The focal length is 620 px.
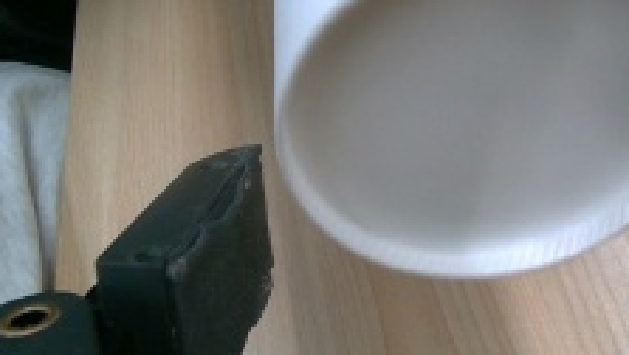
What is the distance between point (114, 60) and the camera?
0.31 meters

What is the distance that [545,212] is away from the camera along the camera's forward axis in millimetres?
98

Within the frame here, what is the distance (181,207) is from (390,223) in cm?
3.4

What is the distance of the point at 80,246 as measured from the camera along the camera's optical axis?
25.9 centimetres

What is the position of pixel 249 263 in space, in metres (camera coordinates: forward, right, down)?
(0.092, -0.009, 0.012)

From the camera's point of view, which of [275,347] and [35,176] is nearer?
[275,347]

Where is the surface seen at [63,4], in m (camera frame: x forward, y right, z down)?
(0.361, -0.136, -0.096)

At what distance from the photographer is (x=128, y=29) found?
322mm

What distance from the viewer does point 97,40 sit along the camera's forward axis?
1.064ft

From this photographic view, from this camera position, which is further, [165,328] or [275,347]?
[275,347]

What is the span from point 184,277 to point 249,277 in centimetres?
2.2

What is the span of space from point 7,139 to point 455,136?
0.25m

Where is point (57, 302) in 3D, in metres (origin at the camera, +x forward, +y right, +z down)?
(0.074, -0.028, 0.014)

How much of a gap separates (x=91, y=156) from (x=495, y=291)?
183 mm

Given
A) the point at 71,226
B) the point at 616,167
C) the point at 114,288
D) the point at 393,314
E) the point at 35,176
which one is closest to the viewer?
the point at 114,288

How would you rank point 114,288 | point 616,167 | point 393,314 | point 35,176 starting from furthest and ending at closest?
point 35,176 > point 393,314 > point 616,167 > point 114,288

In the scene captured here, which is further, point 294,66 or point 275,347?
point 275,347

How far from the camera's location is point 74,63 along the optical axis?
321mm

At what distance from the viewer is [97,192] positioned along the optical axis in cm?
27.1

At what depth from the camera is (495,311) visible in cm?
19.0

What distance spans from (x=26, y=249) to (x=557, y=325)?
0.20 metres

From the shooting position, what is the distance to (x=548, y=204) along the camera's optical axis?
0.10 m

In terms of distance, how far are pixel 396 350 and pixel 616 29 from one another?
13.9 cm
